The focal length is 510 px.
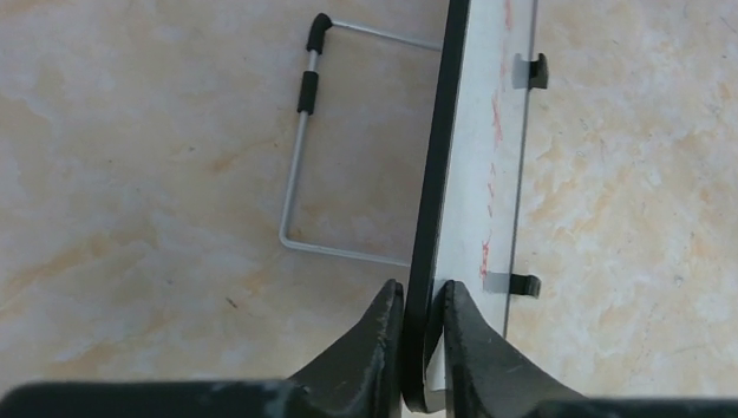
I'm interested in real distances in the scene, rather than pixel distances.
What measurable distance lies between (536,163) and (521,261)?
76 millimetres

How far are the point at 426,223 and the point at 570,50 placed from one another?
13.38 inches

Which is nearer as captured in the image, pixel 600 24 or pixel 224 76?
pixel 224 76

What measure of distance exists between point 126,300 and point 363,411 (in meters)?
0.26

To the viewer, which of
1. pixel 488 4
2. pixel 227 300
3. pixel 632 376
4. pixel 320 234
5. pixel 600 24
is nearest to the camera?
pixel 488 4

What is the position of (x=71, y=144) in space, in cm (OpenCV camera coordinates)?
(-16.1, -3.5, 29.6)

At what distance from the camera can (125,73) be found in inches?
12.29

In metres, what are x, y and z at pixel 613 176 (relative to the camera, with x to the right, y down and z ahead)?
(0.193, -0.026, 0.386)

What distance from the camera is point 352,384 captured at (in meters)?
0.08

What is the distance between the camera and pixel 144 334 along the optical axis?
28.2 cm

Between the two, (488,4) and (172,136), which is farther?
(172,136)

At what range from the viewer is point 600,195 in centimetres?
37.9

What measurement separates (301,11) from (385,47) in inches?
2.36

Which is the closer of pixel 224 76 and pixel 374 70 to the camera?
pixel 224 76

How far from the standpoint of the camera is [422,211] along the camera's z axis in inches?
5.16

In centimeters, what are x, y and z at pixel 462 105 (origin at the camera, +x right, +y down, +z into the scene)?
(2.6, -2.9, 14.2)

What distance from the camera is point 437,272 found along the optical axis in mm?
129

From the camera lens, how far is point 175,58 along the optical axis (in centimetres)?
32.1

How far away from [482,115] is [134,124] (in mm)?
220

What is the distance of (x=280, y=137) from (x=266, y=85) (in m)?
0.04

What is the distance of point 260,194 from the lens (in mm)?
315

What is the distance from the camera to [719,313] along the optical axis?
0.38m

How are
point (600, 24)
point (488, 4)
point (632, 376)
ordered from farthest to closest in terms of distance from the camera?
1. point (600, 24)
2. point (632, 376)
3. point (488, 4)
